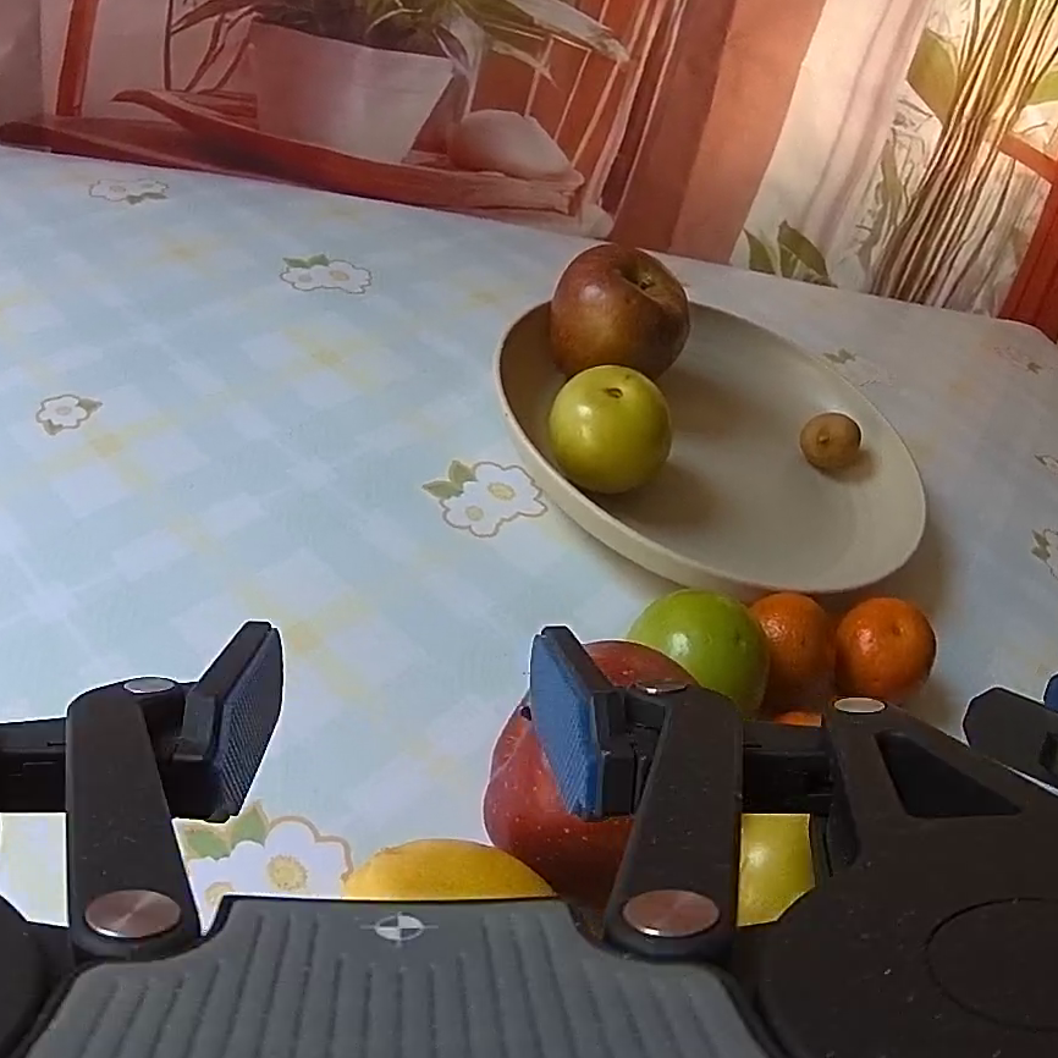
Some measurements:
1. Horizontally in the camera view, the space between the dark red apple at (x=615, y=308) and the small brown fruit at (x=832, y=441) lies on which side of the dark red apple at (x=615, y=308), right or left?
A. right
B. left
A. right
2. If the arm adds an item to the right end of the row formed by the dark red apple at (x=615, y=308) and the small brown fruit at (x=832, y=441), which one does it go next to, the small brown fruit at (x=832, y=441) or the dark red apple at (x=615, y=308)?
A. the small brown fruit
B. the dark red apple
A. the small brown fruit
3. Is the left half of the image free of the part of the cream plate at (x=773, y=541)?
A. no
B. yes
B. yes
